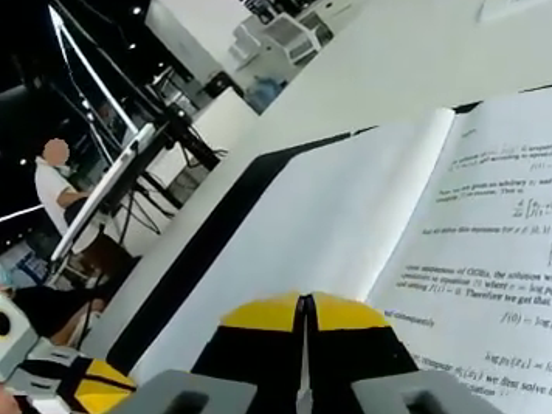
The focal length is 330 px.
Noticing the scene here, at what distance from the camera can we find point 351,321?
0.092m

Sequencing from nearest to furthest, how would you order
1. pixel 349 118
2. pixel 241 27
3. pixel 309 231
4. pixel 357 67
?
pixel 309 231, pixel 349 118, pixel 357 67, pixel 241 27

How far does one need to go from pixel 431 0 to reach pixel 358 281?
1.392ft

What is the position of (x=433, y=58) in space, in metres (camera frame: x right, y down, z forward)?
(0.134, -0.124, 0.235)

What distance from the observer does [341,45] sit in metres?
0.545

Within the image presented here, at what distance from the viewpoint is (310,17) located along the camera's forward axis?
2767 mm

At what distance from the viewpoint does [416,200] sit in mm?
130

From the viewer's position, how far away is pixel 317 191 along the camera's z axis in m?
0.221

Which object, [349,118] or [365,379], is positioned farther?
[349,118]

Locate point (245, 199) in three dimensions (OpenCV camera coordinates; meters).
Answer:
(-0.031, -0.008, 0.334)

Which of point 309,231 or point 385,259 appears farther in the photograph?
point 309,231

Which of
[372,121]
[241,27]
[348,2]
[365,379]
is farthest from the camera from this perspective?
[241,27]

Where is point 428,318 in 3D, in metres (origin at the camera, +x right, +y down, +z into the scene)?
(0.045, 0.036, 0.089)

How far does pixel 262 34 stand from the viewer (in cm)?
319.0

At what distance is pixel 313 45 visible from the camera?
2788 mm

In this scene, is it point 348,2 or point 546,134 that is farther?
point 348,2

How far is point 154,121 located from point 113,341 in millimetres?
345

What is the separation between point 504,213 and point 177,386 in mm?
105

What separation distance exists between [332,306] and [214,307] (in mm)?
131

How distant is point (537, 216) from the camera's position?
78 mm

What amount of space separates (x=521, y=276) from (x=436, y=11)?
1.203ft

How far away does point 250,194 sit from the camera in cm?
33.7

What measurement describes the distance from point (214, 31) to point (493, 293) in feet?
15.096
